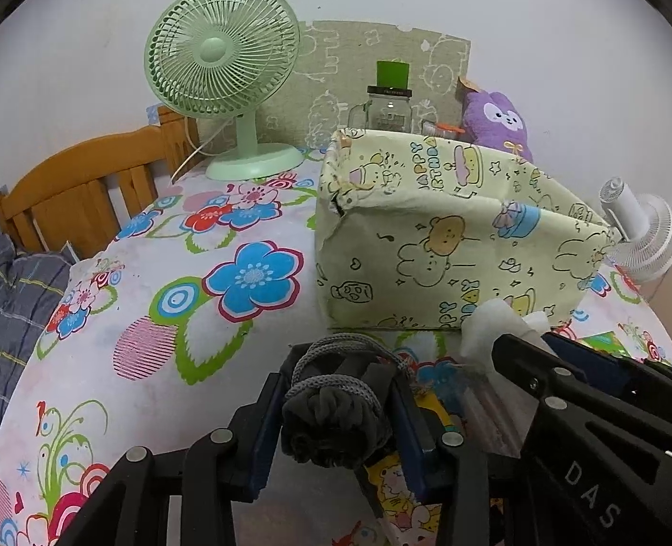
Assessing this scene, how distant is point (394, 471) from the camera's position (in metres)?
0.099

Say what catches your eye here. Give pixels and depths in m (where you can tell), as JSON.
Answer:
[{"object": "wooden headboard", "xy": [84, 191]}, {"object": "green desk fan", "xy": [222, 83], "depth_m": 0.302}]

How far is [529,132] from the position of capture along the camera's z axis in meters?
0.521

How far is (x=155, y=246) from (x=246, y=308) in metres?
0.162

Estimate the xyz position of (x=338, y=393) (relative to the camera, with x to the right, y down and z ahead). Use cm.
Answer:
(0.1, 4.0, 9.2)

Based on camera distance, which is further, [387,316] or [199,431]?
[387,316]

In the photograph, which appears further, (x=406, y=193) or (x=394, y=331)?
(x=394, y=331)

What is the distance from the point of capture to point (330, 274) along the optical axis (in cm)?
15.6

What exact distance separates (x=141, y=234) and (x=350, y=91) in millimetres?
457

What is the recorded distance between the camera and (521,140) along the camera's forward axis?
1.407ft

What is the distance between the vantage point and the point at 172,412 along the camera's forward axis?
5.41 inches

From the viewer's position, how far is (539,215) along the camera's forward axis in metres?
0.125

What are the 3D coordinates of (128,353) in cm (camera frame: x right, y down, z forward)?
(-15.1, 5.4, 16.8)

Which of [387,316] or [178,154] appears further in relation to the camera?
[178,154]

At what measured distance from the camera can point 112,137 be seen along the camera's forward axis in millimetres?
475

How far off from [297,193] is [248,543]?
1.190 feet

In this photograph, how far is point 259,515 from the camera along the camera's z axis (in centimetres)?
9.7

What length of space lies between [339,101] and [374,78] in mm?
87
